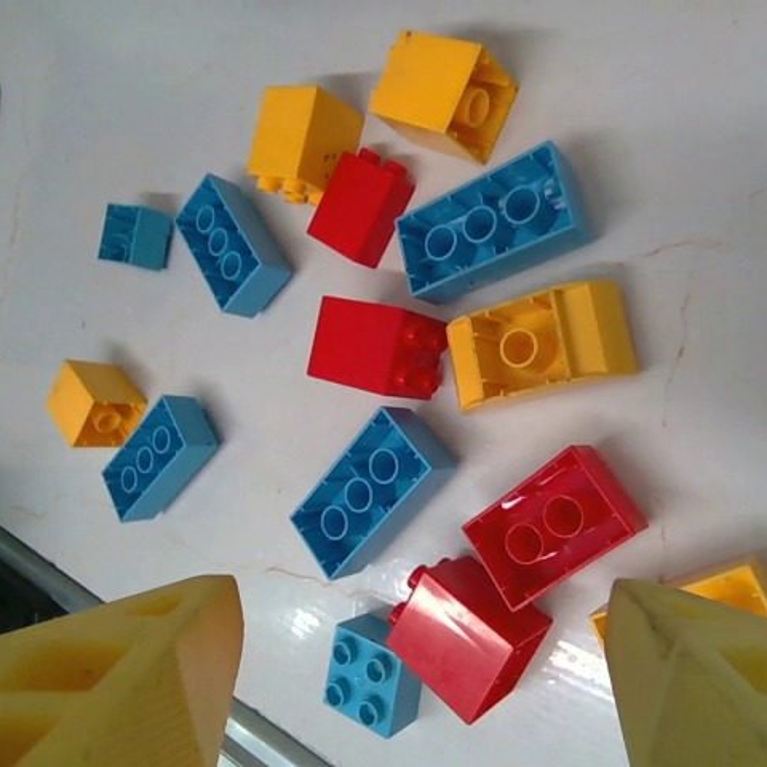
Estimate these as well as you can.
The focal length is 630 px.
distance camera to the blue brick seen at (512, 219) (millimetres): 210
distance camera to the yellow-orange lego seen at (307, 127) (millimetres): 252
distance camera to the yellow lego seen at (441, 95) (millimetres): 217
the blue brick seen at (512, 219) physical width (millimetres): 35
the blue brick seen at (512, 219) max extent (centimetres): 6.6
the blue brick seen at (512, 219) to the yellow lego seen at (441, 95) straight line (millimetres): 52
